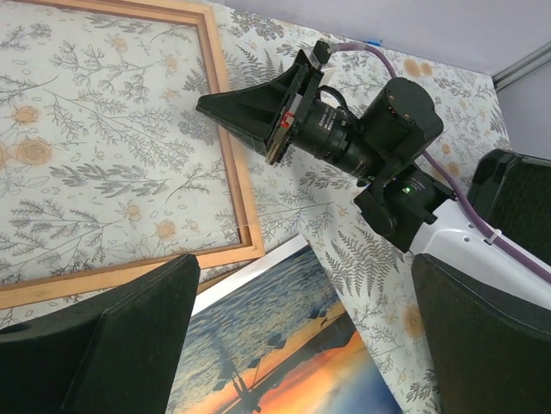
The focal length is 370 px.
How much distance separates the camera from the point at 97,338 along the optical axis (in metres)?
0.08

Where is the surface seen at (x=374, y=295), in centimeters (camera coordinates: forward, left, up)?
(49.8, -13.7, -12.2)

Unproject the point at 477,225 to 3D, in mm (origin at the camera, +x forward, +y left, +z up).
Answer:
(351, -202, -18)

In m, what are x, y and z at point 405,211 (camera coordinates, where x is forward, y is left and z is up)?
(0.372, -0.135, -0.005)

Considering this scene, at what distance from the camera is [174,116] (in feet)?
1.48

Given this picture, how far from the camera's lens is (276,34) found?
552mm

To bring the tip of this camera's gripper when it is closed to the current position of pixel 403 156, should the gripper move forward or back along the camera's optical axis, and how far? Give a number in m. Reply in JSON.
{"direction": "forward", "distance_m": 0.211}

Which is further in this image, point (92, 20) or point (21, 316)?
point (92, 20)

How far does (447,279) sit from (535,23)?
769 millimetres

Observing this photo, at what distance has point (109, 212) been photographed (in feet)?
1.29

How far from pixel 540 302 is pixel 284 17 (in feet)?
1.65

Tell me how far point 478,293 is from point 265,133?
303 mm

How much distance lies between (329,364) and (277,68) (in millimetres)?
404

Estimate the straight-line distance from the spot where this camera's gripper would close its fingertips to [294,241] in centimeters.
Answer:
31.4

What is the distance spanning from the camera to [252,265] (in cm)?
43.2

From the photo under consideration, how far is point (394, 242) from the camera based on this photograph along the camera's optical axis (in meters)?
0.40

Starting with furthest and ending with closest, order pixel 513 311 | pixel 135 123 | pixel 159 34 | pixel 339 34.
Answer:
1. pixel 339 34
2. pixel 159 34
3. pixel 135 123
4. pixel 513 311

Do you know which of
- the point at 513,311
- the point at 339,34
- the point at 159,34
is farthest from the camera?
the point at 339,34

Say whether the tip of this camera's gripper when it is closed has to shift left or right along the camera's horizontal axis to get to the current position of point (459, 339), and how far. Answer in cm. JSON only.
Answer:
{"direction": "right", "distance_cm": 3.9}

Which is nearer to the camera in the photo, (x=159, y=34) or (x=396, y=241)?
(x=396, y=241)

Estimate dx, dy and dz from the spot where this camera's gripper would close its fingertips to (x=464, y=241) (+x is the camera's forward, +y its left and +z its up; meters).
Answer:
(0.193, -0.170, -0.013)

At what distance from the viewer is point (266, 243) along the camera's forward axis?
45.4 cm

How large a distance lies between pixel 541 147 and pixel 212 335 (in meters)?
0.78

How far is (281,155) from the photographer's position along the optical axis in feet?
1.33

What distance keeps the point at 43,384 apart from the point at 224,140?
16.46 inches

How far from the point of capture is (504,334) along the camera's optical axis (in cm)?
7.5
